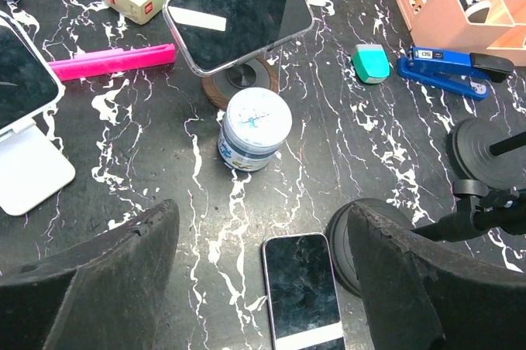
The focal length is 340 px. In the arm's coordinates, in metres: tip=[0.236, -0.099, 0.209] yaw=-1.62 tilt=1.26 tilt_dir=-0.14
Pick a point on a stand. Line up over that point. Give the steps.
Stand: pixel (252, 74)
Spot straight below the gripper: (212, 258)
Gap right in the image: about 0.034 m
Gap up in the image: about 0.214 m
Image right, in the arm's axes = (cos(yaw), sin(yaw)) = (cos(-1.62), sin(-1.62)) = (-0.049, -0.999)
Image up, in the arm's axes = (-sin(yaw), cos(yaw)) = (0.999, -0.049)
Move = gap right * image right + gap up * image up = 0.034 * (-0.049, -0.999) + 0.214 * (0.999, -0.049) = (0.212, -0.044) m
Target = tip + move = (0.236, -0.099) + (0.212, -0.044) = (0.448, -0.143) m
Length of the move = sqrt(0.212^2 + (-0.044)^2) = 0.217 m
Lined up to begin with (within 0.02 m)? 0.217 >= 0.02, so no
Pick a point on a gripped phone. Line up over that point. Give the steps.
Gripped phone: pixel (3, 86)
Spot straight below the gripper: (212, 258)
Gap right in the image: about -0.170 m
Gap up in the image: about 0.108 m
Image right, in the arm's axes = (cos(yaw), sin(yaw)) = (cos(-1.62), sin(-1.62)) = (-0.049, -0.999)
Image up, in the arm's axes = (-sin(yaw), cos(yaw)) = (0.999, -0.049)
Move = gap right * image right + gap up * image up = -0.170 * (-0.049, -0.999) + 0.108 * (0.999, -0.049) = (0.116, 0.165) m
Target = tip + move = (0.236, -0.099) + (0.116, 0.165) = (0.352, 0.066) m
Length of the move = sqrt(0.116^2 + 0.165^2) = 0.202 m
Lined up to begin with (within 0.02 m)? 0.202 >= 0.02, so no
